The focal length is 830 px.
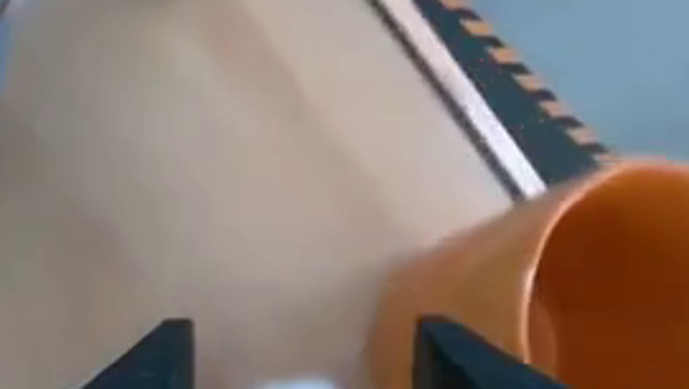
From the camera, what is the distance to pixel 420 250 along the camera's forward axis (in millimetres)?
292

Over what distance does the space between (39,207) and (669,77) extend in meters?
1.490

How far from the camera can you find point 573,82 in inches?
57.60

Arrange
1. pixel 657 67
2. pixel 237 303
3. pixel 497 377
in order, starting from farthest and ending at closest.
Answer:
pixel 657 67 > pixel 237 303 > pixel 497 377

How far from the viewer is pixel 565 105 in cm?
144.7

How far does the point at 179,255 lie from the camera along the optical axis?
10.13 inches

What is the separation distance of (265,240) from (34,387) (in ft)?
0.282

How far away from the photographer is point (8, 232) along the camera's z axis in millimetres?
237

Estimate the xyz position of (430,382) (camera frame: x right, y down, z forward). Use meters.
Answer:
(0.010, 0.022, 0.098)

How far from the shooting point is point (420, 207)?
0.970 feet

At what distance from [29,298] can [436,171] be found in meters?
0.147

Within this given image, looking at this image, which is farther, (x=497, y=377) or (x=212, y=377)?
(x=212, y=377)

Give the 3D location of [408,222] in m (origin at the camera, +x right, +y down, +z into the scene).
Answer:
(0.021, 0.010, 0.293)

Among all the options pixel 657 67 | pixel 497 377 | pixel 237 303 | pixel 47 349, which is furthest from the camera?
pixel 657 67

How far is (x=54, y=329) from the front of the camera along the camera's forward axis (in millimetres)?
237

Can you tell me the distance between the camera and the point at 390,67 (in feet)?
0.992

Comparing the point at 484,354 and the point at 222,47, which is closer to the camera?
the point at 484,354

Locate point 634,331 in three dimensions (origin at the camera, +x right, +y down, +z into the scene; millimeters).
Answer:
(82, 40, 250)

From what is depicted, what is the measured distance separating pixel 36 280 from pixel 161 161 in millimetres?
54

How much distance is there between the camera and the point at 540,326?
285 millimetres

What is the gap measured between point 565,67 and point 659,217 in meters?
1.287

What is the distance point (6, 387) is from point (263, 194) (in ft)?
0.331
